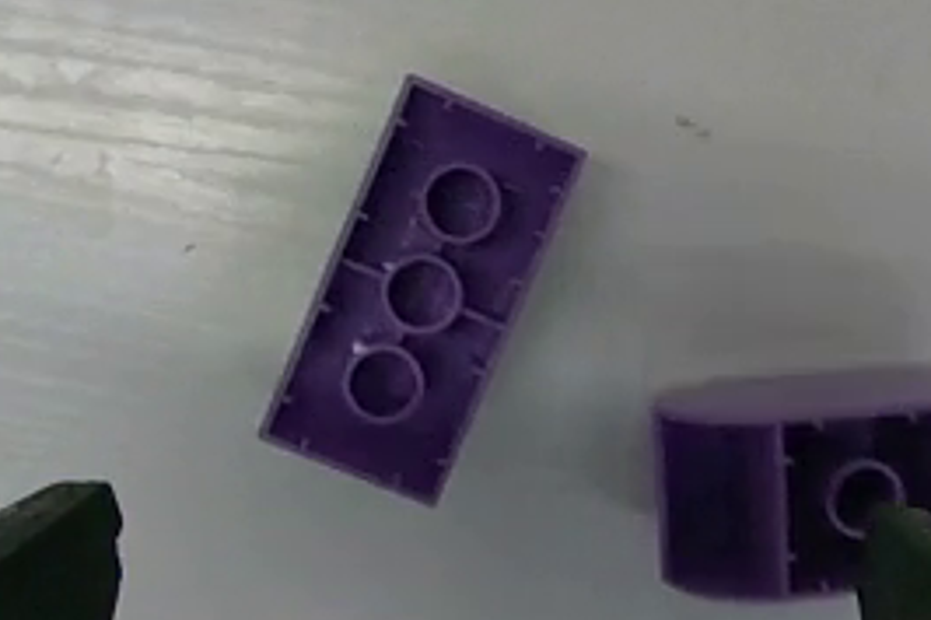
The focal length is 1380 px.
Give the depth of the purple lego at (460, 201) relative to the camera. Approximately 22.4 cm
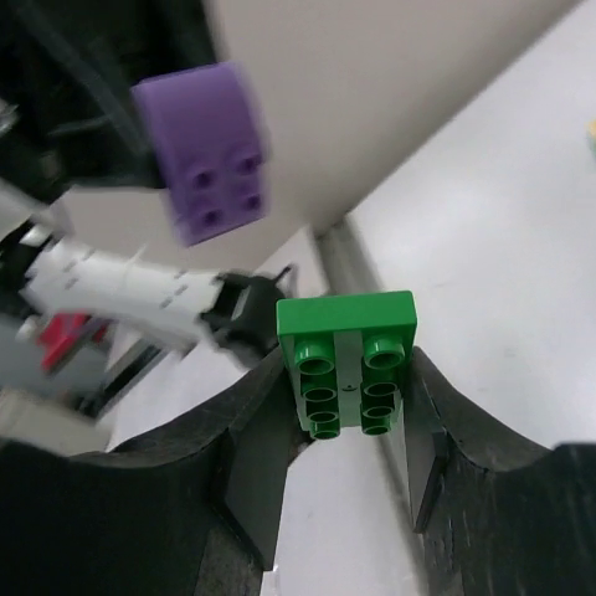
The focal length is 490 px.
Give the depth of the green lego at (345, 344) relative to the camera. Approximately 11.3 cm
